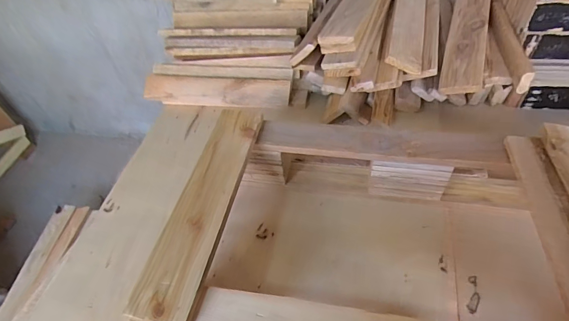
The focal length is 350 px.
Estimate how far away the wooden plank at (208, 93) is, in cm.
82.3
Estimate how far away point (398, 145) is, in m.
0.54
